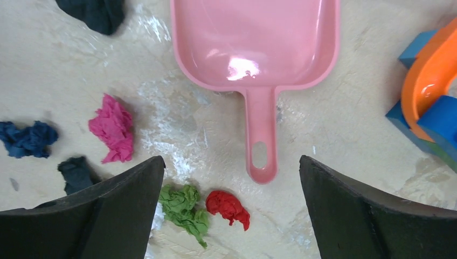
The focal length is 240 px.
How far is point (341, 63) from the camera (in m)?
0.23
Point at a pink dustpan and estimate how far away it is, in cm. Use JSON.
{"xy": [256, 47], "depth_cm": 21.7}
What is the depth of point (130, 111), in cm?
22.3
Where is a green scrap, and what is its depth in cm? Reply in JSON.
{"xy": [178, 200], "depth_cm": 22.9}
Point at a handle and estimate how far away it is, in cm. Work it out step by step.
Location: (259, 96)
Edge pixels: (259, 87), (263, 183)
Size in pixels = sqrt((263 - 259)^2 + (183 - 87)^2) = 96 px
True size: about 8.2 cm
Distance from the camera = focal length * true size / size in pixels = 240 * 8.2 / 96 = 20.5 cm
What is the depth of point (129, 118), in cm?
20.6
